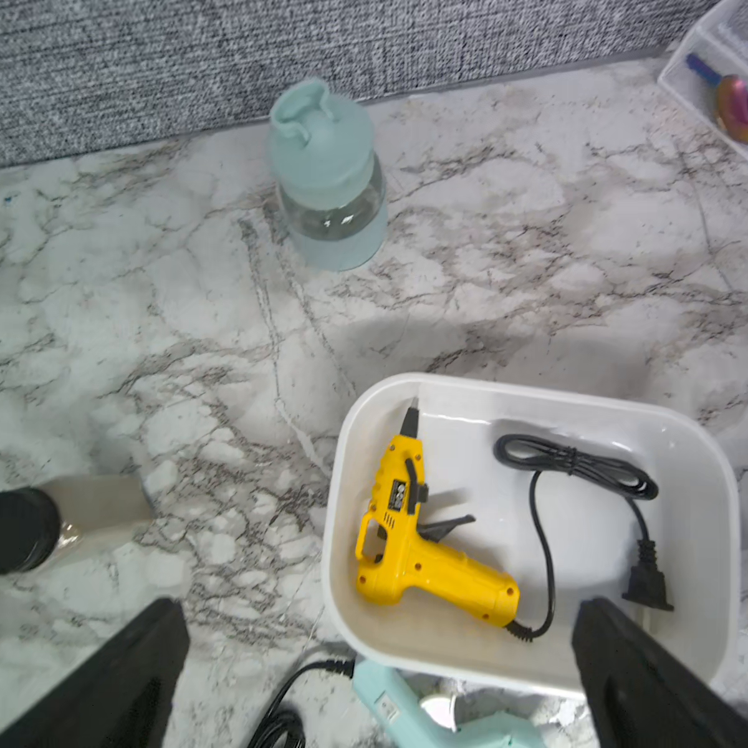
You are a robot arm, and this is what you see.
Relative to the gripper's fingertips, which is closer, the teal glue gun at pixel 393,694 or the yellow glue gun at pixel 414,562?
the yellow glue gun
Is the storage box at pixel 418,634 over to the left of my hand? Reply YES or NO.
NO
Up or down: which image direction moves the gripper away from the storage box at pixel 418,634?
up
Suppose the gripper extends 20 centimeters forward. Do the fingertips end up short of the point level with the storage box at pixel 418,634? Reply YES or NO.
NO
